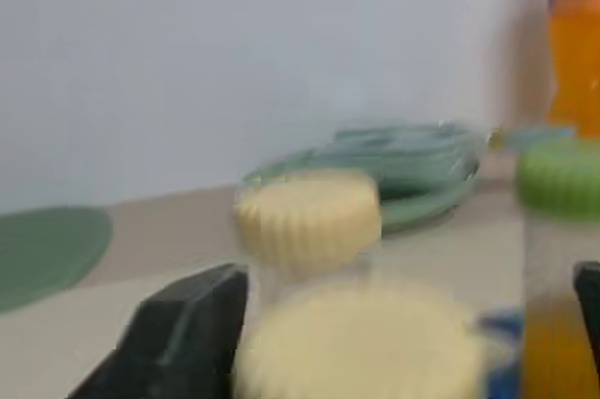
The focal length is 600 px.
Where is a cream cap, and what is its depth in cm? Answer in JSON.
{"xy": [359, 380], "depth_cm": 8.2}
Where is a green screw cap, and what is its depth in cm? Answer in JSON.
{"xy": [570, 179], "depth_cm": 12.8}
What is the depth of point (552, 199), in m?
0.13
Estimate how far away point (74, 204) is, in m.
0.54
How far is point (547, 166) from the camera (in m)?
0.13
